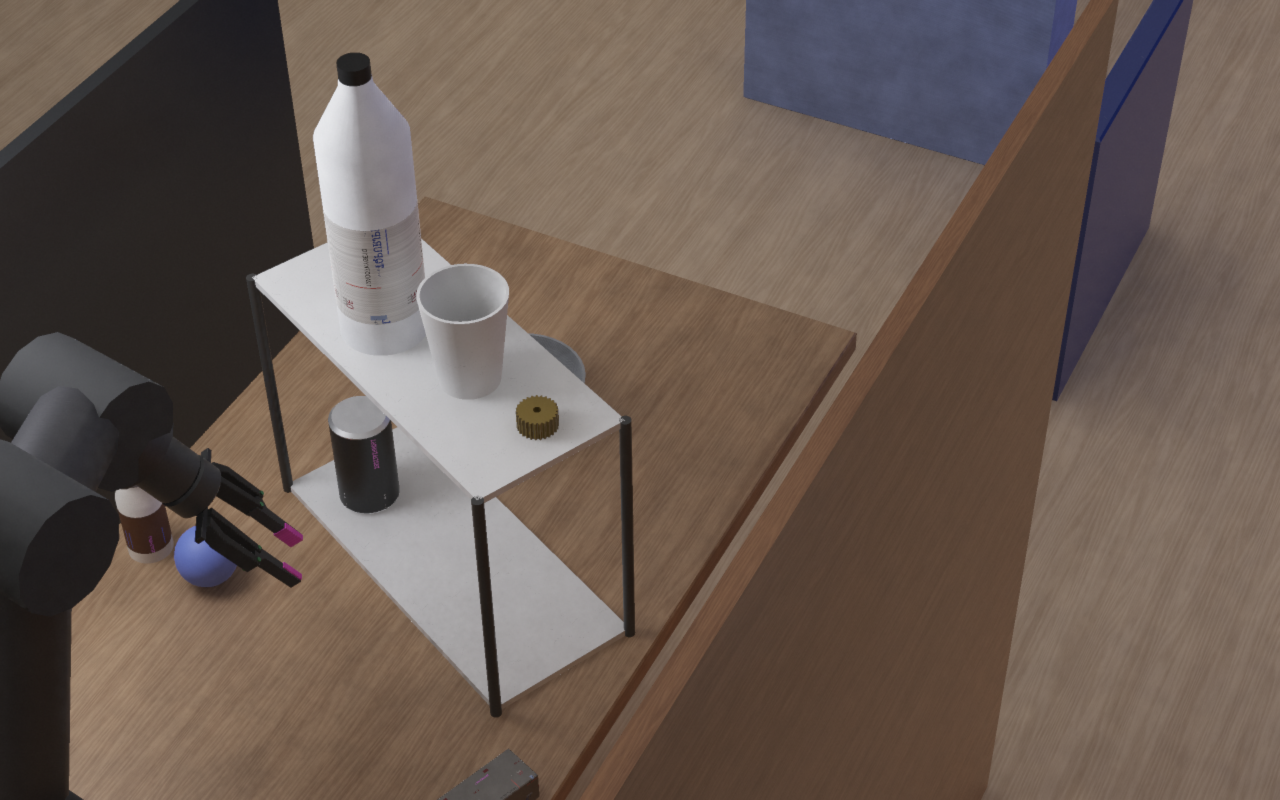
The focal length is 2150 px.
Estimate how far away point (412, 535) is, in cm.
232.2
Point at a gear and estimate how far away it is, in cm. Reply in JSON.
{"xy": [537, 417], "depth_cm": 199.4}
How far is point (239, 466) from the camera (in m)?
2.413
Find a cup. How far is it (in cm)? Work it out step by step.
Pixel: (465, 327)
Edge pixels: (462, 264), (462, 398)
Apparent size = 398 - 264 = 134 px
Physical size ~ 12.6 cm
Distance = focal length * physical size / apparent size = 2150 * 12.6 / 134 = 202.2 cm
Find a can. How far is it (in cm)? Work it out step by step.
Pixel: (363, 455)
Edge pixels: (355, 396), (373, 512)
Apparent size = sqrt((373 - 355)**2 + (512 - 396)**2) = 117 px
Physical size ~ 13.3 cm
Distance = focal length * physical size / apparent size = 2150 * 13.3 / 117 = 244.4 cm
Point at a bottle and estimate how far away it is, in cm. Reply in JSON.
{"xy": [144, 525], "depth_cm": 226.8}
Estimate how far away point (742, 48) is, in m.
4.346
